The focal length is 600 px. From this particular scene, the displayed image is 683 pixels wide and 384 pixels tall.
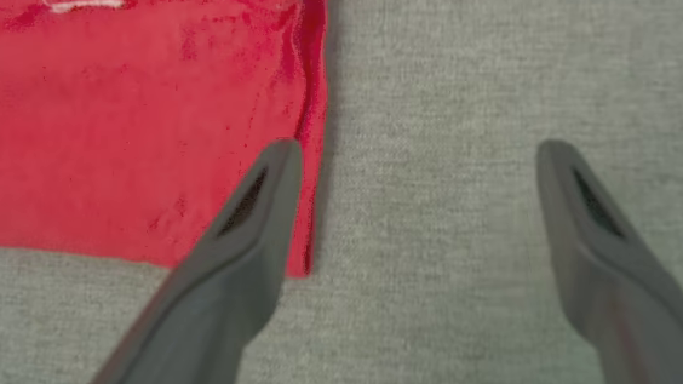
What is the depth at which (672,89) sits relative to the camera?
147mm

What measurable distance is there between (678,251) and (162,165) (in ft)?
0.472

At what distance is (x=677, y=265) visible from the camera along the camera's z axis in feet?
0.468

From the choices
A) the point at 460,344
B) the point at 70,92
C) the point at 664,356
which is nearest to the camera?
the point at 664,356

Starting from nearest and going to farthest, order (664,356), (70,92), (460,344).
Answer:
(664,356)
(460,344)
(70,92)

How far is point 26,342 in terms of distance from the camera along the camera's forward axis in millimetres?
190

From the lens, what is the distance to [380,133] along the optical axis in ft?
0.544

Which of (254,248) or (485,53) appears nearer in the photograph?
(254,248)

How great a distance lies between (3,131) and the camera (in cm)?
19.7

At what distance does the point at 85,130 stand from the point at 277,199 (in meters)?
0.120

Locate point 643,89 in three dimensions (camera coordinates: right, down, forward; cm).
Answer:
(8.1, -2.7, 14.9)

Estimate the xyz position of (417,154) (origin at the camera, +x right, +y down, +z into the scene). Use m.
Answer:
(0.021, -0.010, 0.163)

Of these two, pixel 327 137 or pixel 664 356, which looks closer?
pixel 664 356

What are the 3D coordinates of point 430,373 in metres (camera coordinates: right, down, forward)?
(0.023, 0.047, 0.157)

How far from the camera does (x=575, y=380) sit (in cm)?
14.8

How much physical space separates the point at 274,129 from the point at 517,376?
93 mm

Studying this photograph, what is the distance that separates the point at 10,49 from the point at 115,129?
4.9 centimetres

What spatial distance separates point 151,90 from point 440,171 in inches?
3.59

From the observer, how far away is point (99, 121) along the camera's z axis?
0.189 metres

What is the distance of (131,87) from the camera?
0.187 m

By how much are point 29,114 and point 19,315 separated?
61 millimetres

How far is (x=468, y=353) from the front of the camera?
155 millimetres
